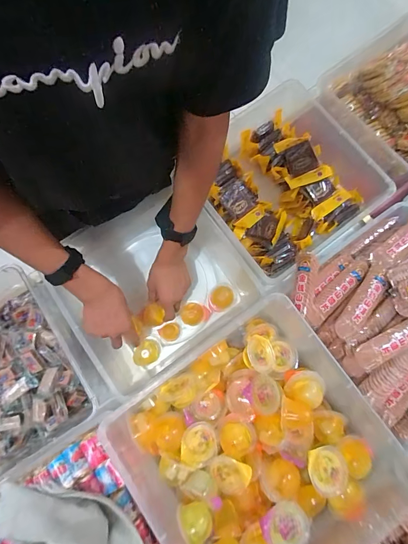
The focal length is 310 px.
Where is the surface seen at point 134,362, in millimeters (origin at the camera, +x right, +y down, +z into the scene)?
(-136, 176, 620)

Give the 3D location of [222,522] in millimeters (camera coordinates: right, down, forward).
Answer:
(25, 342, 441)

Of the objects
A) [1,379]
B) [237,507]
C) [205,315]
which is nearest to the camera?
[237,507]

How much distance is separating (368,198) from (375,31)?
176.6cm

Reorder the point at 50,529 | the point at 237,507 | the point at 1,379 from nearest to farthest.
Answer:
the point at 50,529 < the point at 237,507 < the point at 1,379

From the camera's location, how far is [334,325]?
484mm

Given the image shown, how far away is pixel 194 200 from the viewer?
0.457 meters

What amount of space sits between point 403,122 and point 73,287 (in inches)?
28.91

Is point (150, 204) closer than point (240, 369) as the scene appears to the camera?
No

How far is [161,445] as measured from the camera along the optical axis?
454 millimetres

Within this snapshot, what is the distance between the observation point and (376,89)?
64.8cm

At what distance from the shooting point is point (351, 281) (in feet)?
1.640

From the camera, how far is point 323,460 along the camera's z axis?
0.422 metres

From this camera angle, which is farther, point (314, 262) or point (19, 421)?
point (19, 421)

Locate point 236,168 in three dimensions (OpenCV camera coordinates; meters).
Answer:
(0.066, -0.213, 0.630)

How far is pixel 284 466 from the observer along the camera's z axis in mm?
434

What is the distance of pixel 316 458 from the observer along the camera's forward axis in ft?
1.383

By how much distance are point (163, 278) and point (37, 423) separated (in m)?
0.326

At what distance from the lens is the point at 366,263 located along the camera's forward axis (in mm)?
513

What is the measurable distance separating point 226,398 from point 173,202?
0.309 m

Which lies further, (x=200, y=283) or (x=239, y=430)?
(x=200, y=283)

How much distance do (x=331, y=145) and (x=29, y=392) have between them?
746 millimetres

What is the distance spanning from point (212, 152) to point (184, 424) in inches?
15.41
